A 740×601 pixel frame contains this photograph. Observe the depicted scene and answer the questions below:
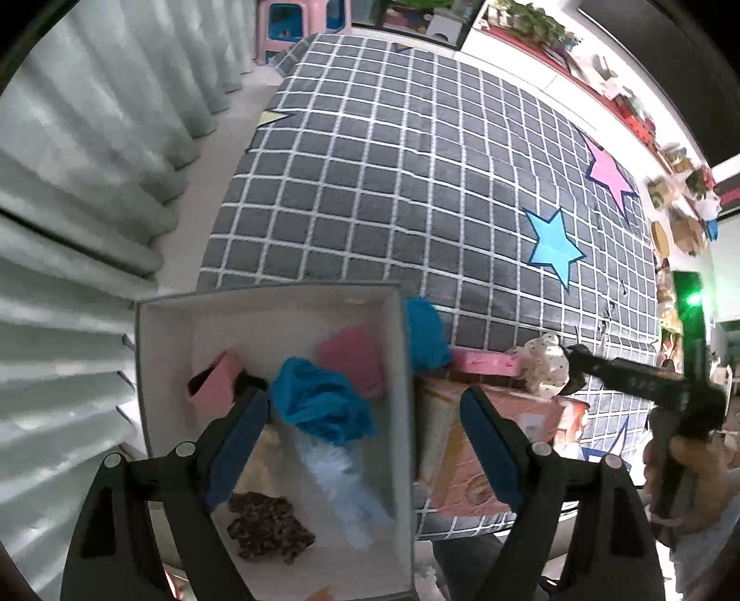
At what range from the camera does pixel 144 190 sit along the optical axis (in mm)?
598

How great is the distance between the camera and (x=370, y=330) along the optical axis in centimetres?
27.2

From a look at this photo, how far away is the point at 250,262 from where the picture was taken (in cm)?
27.4

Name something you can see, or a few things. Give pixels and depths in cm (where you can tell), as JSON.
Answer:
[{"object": "pink star", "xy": [608, 174]}, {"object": "pink cloth", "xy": [354, 358], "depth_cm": 25.9}, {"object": "bright blue cloth", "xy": [319, 407], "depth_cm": 19.1}, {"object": "grey checked cover", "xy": [416, 185], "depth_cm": 30.9}, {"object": "grey storage box", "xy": [398, 333], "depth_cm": 20.1}]

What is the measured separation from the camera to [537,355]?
24.4 centimetres

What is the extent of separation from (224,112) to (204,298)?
1.152 meters

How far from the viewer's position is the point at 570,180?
35.4cm

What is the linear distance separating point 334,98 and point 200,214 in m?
0.709

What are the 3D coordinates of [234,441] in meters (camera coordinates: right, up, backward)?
(-0.043, -0.042, -0.081)

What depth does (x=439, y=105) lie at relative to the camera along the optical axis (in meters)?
0.330

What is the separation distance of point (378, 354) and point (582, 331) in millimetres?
314

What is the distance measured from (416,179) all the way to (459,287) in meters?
0.139

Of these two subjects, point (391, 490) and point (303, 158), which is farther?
point (303, 158)

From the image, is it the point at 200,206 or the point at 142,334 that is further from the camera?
the point at 200,206

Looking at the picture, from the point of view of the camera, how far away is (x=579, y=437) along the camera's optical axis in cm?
23.8

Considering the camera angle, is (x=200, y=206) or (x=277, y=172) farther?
(x=200, y=206)

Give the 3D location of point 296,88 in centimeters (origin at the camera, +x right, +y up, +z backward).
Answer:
(-9.6, 32.3, -30.2)

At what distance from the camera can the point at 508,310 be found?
0.309 meters
